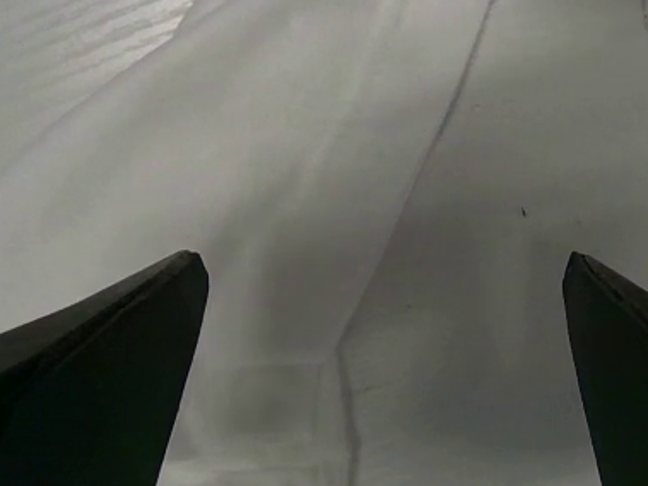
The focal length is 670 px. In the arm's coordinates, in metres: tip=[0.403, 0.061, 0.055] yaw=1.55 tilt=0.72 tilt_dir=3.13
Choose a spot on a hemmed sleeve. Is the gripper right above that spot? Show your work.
Hemmed sleeve: pixel (378, 101)
Where the gripper would land: (390, 233)
Gap right in the picture ≈ -0.003 m
Gap up in the picture ≈ 0.036 m
Picture right, in the arm's axes = (cos(yaw), sin(yaw)) = (cos(1.55), sin(1.55)) = (0.021, 1.000)
Picture up, in the arm's axes = (-sin(yaw), cos(yaw)) = (-1.000, 0.021)
Move = gap right * picture right + gap up * picture up = -0.003 * (0.021, 1.000) + 0.036 * (-1.000, 0.021) = (-0.036, -0.002) m
Goal = tip + move = (0.403, 0.061) + (-0.036, -0.002) = (0.367, 0.059) m
Distance to move = sqrt((-0.036)^2 + (-0.002)^2) = 0.036 m
Lined up (within 0.02 m)? 0.036 >= 0.02, so no
